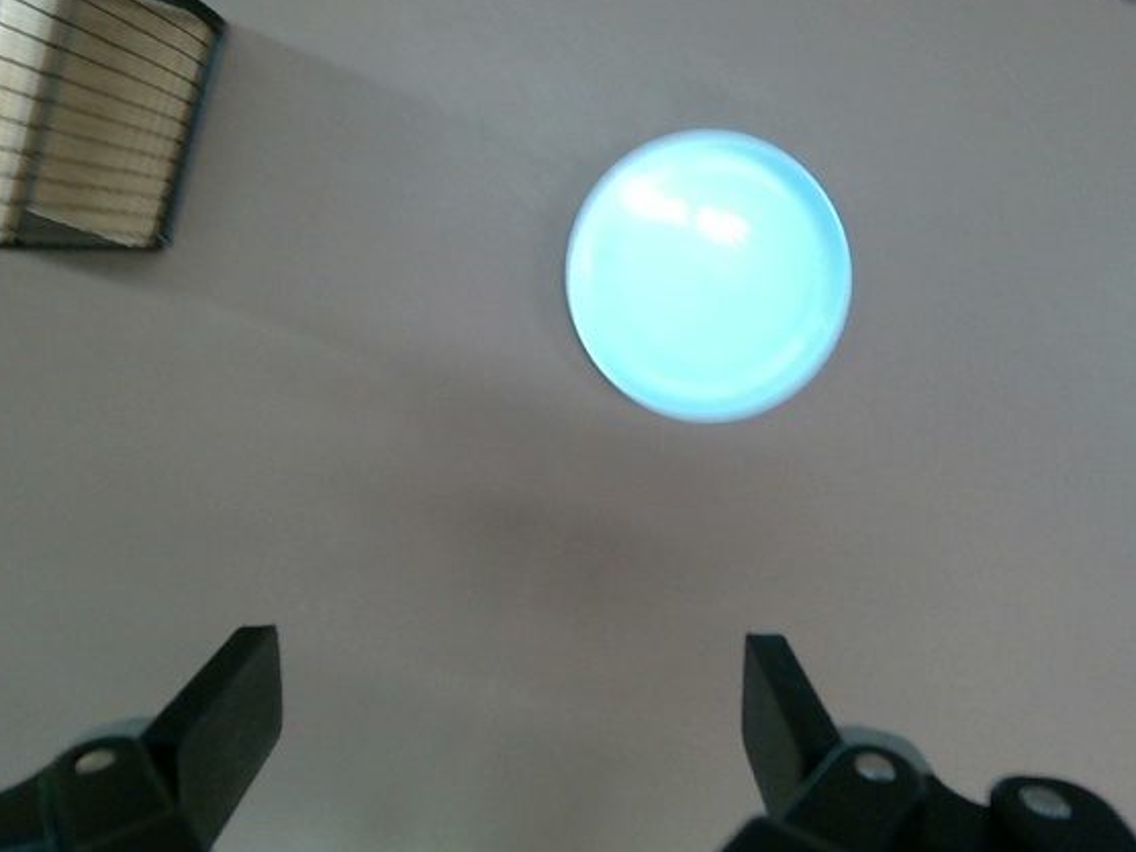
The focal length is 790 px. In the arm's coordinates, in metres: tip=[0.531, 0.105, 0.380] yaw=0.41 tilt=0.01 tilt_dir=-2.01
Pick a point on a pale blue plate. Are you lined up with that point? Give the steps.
Pale blue plate: at (710, 264)
Spot straight below the gripper: (552, 385)
Offset right in the image ≈ 0.105 m
Offset up in the image ≈ 0.082 m
Image right, in the arm's axes = (cos(yaw), sin(yaw)) = (cos(0.41), sin(0.41)) = (0.917, 0.399)
Image up, in the arm's axes = (-sin(yaw), cos(yaw)) = (-0.399, 0.917)
Move = offset right * image right + offset up * image up = 0.105 * (0.917, 0.399) + 0.082 * (-0.399, 0.917) = (0.064, 0.117) m
Goal = tip + move = (0.531, 0.105) + (0.064, 0.117) = (0.595, 0.222) m
Length of the move = sqrt(0.064^2 + 0.117^2) = 0.133 m
Lined up (within 0.02 m)? 0.133 >= 0.02, so no
